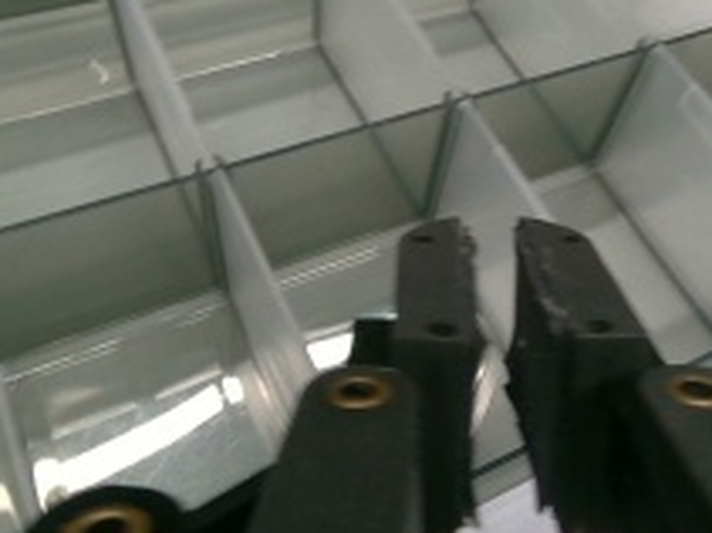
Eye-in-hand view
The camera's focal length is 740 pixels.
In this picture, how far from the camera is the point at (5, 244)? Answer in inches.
~4.7 in.

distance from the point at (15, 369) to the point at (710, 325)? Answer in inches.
~5.8 in.

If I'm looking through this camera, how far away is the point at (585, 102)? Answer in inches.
~6.2 in.

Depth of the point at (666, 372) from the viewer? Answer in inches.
~2.8 in.

